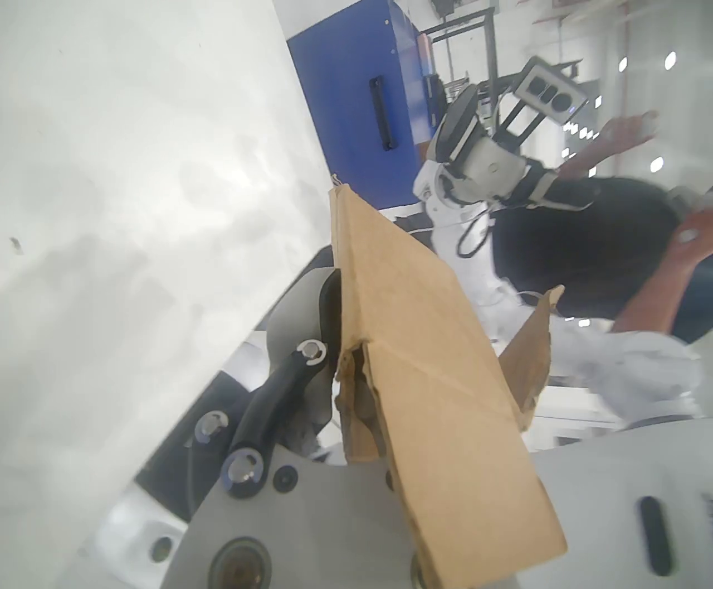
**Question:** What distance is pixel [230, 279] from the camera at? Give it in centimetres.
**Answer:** Its depth is about 34.8 centimetres.

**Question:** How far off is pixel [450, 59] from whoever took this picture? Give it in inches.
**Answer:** 156.1 inches, roughly.

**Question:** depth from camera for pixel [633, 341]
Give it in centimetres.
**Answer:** 38.5 centimetres.

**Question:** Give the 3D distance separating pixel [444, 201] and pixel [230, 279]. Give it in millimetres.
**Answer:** They're about 306 millimetres apart.

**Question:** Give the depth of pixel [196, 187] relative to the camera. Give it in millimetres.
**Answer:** Roughly 309 millimetres.

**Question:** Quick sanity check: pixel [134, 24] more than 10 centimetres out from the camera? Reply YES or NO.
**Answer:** YES.

